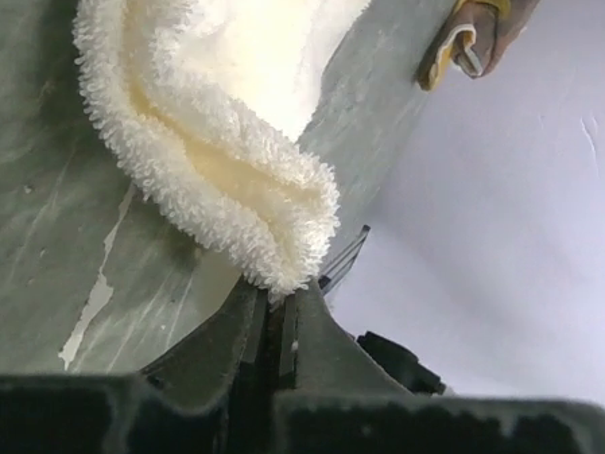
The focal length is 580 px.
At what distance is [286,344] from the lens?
0.093m

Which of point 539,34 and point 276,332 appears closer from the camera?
point 276,332

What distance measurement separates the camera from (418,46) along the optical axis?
48.3 cm

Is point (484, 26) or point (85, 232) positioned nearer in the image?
point (85, 232)

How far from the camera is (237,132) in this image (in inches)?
4.81

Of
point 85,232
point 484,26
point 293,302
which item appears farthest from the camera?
point 484,26

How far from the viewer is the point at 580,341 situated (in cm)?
78.4

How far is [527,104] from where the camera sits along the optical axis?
0.738 m

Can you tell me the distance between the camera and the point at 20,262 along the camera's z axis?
0.498ft

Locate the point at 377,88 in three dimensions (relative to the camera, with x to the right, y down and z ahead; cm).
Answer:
(5.6, -10.3, 42.5)

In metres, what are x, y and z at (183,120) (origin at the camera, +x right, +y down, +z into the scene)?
(-0.025, -0.022, 0.122)

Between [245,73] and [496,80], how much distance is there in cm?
65.7

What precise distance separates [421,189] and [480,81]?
0.538 feet

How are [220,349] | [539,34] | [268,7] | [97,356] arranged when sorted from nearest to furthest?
1. [220,349]
2. [268,7]
3. [97,356]
4. [539,34]

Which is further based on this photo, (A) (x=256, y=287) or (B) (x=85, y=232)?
(B) (x=85, y=232)

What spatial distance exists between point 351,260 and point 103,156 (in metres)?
0.674

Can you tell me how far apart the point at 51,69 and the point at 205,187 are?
0.138ft

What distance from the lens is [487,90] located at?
0.751 metres

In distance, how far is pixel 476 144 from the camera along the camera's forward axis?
2.530ft

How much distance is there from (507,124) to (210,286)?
571mm

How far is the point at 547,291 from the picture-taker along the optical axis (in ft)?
2.572

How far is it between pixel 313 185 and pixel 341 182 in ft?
1.178

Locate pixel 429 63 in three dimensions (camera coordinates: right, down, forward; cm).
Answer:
(12.0, -15.4, 54.1)
